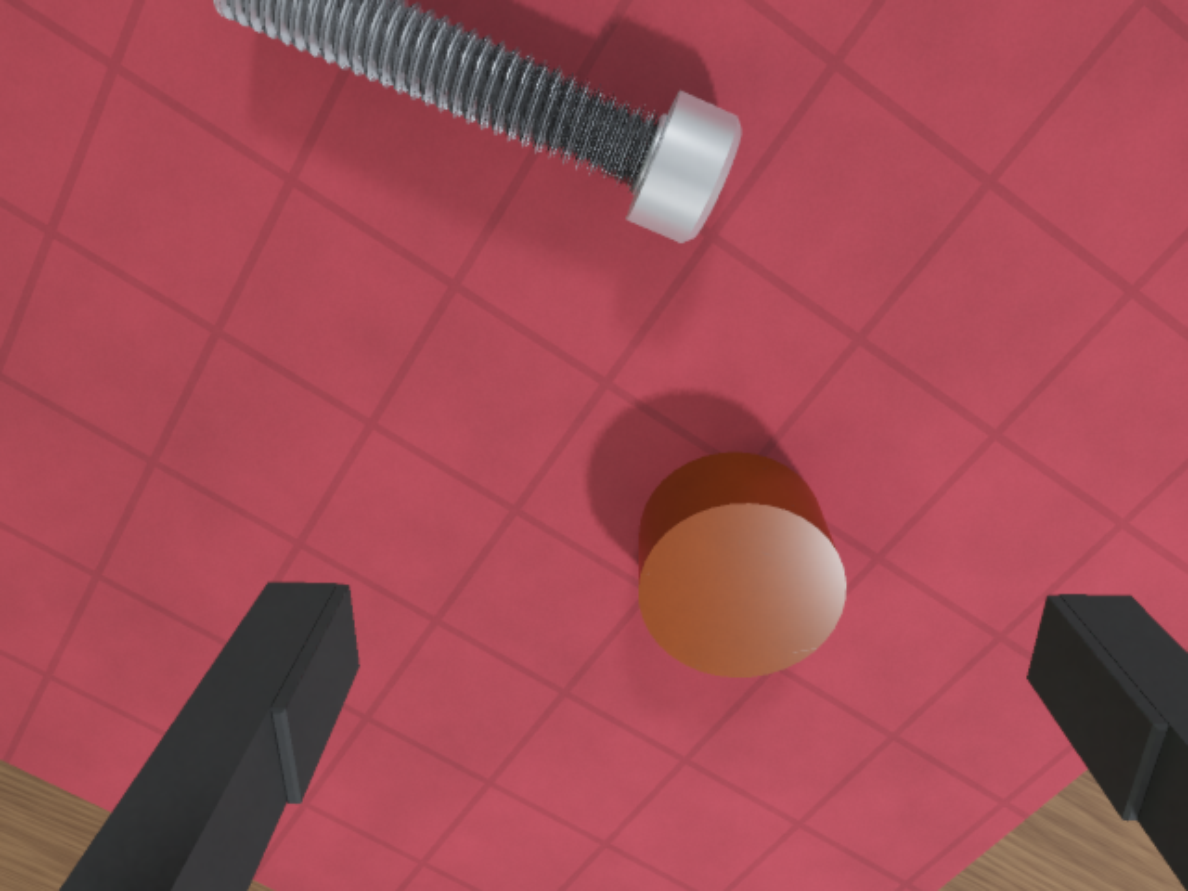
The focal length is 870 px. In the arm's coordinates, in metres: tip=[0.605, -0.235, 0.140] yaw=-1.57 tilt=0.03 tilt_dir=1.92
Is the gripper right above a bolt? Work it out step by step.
Bolt: at (518, 99)
Spot straight below the gripper: (666, 309)
Offset right in the picture ≈ -0.036 m
Offset up in the picture ≈ 0.053 m
Picture right, in the arm's axes = (cos(yaw), sin(yaw)) = (cos(-1.57), sin(-1.57)) = (0.001, -1.000)
Picture up, in the arm's axes = (-sin(yaw), cos(yaw)) = (1.000, 0.001)
Move = offset right × picture right + offset up × picture up = -0.036 × (0.001, -1.000) + 0.053 × (1.000, 0.001) = (0.053, 0.036) m
New position = tip + move = (0.605, -0.235) + (0.053, 0.036) = (0.658, -0.199) m
Distance to move = √(0.053² + 0.036²) = 0.064 m
Lined up (within 0.02 m)? 0.064 ≥ 0.02, so no
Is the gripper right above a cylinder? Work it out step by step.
Cylinder: at (737, 567)
Spot straight below the gripper: (666, 309)
Offset right in the picture ≈ 0.020 m
Offset up in the picture ≈ -0.061 m
Picture right, in the arm's axes = (cos(yaw), sin(yaw)) = (cos(-1.57), sin(-1.57)) = (0.001, -1.000)
Picture up, in the arm's axes = (-sin(yaw), cos(yaw)) = (1.000, 0.001)
Move = offset right × picture right + offset up × picture up = 0.020 × (0.001, -1.000) + (-0.061) × (1.000, 0.001) = (-0.061, -0.020) m
New position = tip + move = (0.605, -0.235) + (-0.061, -0.020) = (0.544, -0.255) m
Distance to move = √((-0.061)² + (-0.020)²) = 0.064 m
Lined up (within 0.02 m)? 0.064 ≥ 0.02, so no
